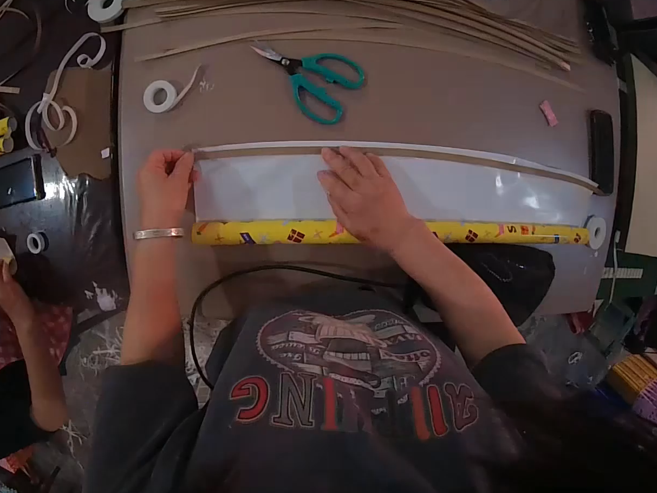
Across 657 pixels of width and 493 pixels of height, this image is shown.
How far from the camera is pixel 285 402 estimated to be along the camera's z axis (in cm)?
20.5

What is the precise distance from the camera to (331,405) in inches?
8.33

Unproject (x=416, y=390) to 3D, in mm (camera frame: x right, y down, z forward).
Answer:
(69, 106, 227)

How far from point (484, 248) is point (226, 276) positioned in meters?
0.392

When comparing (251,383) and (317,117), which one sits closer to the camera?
(251,383)

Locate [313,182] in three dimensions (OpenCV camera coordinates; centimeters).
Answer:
(-1.9, -8.6, 44.2)

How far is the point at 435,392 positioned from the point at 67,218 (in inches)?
21.69

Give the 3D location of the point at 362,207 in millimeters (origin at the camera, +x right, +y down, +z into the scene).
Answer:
(42, -48, 406)

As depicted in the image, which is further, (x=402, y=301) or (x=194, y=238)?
(x=402, y=301)

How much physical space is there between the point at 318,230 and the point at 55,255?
447 millimetres

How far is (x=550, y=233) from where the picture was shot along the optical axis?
0.490 metres

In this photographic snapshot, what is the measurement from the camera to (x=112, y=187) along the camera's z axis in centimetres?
41.3

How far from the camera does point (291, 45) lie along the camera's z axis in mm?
389

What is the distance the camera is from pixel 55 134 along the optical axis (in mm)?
368

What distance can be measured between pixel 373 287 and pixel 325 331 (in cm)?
19.5

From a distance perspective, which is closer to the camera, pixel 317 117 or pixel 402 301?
pixel 317 117

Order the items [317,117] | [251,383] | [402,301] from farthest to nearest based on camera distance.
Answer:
[402,301]
[317,117]
[251,383]

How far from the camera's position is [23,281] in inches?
20.15

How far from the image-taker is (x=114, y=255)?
1.451ft

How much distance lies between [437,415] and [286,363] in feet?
0.391

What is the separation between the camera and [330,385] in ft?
0.731

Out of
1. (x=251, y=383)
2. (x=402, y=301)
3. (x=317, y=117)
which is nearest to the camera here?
(x=251, y=383)

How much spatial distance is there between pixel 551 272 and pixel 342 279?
0.382 meters
